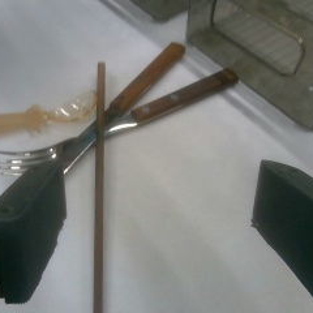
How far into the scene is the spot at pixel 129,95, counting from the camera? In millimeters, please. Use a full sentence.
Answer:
The distance from the camera to the spot at pixel 129,95 comes out to 231 mm.
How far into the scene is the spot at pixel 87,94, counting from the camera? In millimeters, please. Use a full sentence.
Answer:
The distance from the camera to the spot at pixel 87,94 comes out to 237 mm.
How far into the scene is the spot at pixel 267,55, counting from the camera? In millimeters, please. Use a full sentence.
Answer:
The distance from the camera to the spot at pixel 267,55 comes out to 218 mm.
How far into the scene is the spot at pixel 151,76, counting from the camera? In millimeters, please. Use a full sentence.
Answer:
The distance from the camera to the spot at pixel 151,76 comes out to 246 mm.
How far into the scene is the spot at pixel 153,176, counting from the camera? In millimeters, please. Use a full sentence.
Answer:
The distance from the camera to the spot at pixel 153,176 comes out to 204 mm.
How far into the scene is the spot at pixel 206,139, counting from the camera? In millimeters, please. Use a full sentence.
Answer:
The distance from the camera to the spot at pixel 206,139 comes out to 223 mm.
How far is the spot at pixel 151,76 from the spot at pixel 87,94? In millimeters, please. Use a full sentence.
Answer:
distance from the spot at pixel 151,76 to the spot at pixel 87,94 is roughly 57 mm
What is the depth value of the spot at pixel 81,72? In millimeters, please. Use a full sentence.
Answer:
Relative to the camera, the spot at pixel 81,72 sits at a depth of 262 mm.
